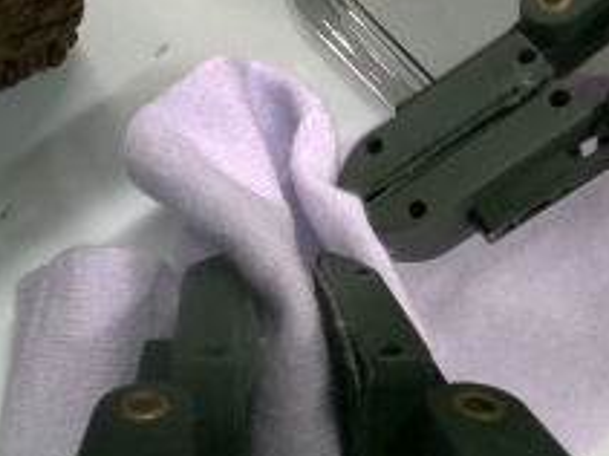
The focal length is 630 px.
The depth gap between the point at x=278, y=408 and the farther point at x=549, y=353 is 50 mm.
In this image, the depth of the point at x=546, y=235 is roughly 142 mm.
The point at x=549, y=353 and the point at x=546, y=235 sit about 29 mm from each other.
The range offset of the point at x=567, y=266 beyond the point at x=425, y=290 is 21 mm.
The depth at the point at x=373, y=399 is 67 mm.
